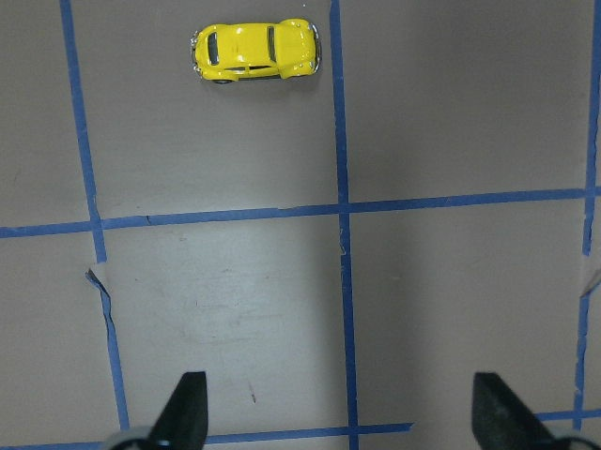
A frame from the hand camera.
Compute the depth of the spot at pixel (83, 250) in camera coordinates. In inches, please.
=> approximately 16.9 in
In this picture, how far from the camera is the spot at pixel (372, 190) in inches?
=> approximately 16.6 in
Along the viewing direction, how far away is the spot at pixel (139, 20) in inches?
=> approximately 15.5 in
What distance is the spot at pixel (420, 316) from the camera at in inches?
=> approximately 17.5 in
